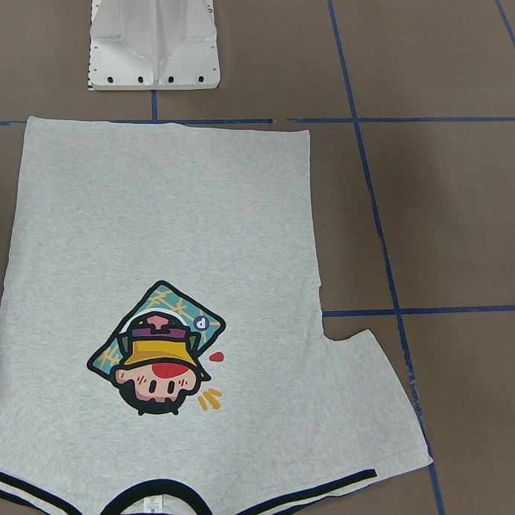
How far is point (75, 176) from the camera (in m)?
0.919
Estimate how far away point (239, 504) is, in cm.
72.0
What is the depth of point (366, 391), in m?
0.797
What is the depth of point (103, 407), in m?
0.774
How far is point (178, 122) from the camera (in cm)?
100.5
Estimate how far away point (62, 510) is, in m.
0.696
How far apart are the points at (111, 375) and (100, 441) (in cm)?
9.7
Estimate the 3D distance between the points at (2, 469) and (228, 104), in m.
0.756
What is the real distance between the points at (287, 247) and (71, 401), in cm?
43.7
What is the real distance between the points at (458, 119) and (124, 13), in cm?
69.9
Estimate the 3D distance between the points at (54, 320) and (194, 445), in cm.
29.2
